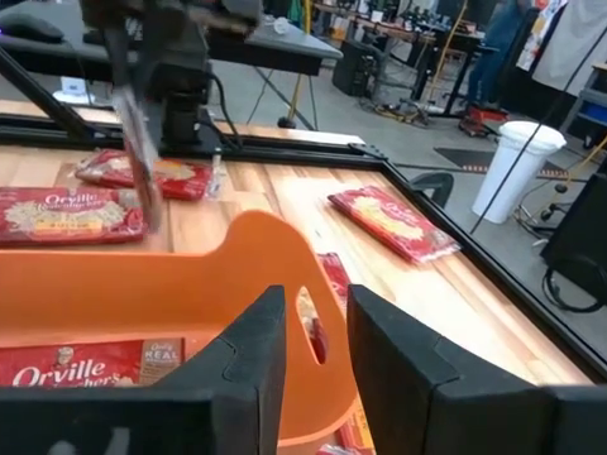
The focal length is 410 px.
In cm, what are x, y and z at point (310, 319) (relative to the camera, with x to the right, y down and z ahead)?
(0.4, 6.3, 28.0)

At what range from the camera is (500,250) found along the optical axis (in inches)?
99.59

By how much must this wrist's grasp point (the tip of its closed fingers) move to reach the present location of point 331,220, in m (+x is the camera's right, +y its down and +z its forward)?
(0.034, -0.029, 0.466)

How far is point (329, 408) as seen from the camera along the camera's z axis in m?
0.216

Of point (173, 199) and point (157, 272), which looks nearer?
point (157, 272)

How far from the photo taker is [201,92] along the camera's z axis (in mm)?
606

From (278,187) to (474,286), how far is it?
0.302 meters

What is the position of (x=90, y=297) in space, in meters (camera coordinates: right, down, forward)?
(-0.159, 0.052, 0.294)

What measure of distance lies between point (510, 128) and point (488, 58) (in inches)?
90.30

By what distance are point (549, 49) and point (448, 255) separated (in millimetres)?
5664

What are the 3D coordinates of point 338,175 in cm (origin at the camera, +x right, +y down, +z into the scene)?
(5.9, -9.1, 71.4)

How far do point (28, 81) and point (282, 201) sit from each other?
37.6 cm

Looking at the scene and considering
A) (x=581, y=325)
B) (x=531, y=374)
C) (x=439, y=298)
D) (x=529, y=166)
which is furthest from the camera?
(x=529, y=166)

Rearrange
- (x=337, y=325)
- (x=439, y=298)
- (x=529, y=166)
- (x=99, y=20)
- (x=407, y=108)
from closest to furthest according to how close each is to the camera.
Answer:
1. (x=337, y=325)
2. (x=99, y=20)
3. (x=439, y=298)
4. (x=529, y=166)
5. (x=407, y=108)

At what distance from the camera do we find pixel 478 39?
4.124m

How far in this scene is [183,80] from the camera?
0.573 meters

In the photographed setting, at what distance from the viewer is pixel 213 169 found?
0.615 meters

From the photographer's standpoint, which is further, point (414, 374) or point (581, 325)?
point (581, 325)

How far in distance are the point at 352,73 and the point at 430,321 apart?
4958 millimetres

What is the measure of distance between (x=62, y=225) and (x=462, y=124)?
16.388 ft

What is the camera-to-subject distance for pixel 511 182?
2722 millimetres

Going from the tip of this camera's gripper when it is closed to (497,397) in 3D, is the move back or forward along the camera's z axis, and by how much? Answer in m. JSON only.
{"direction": "back", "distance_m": 0.062}

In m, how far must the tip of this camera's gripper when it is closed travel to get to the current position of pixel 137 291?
0.237

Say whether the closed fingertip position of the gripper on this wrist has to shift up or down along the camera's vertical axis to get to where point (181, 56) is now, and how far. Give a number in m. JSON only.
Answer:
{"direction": "up", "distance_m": 0.252}

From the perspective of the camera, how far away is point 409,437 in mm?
70

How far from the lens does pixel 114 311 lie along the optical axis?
30.7 centimetres

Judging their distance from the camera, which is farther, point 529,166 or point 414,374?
point 529,166
